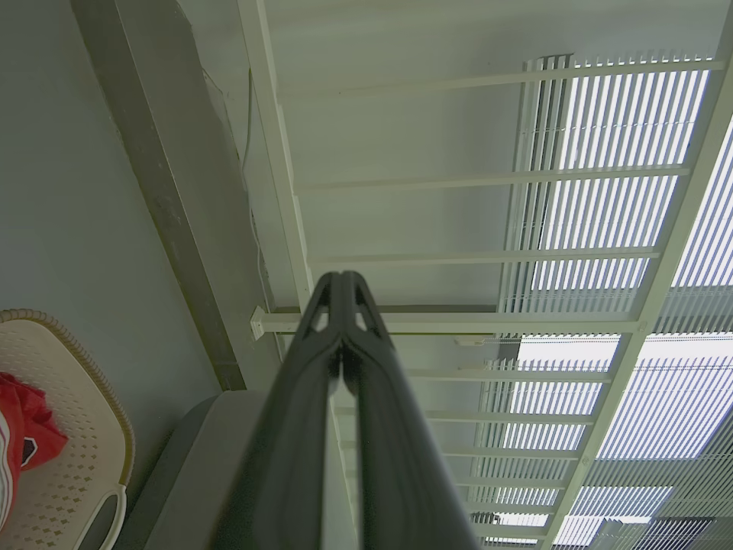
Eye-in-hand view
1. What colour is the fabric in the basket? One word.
Red
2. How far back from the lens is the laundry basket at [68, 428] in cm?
43.4
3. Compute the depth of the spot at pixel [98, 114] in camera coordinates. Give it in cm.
56.0
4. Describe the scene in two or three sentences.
The photo looks tilted on its side, with a dark gripper reaching up from the bottom centre. A pale metal frame with many bars fills the right side, with bright slatted blinds behind it. At the lower left, a cream basket with holes in it holds some fabric.
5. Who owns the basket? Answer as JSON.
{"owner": null, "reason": "The photo can't show who owns the basket."}
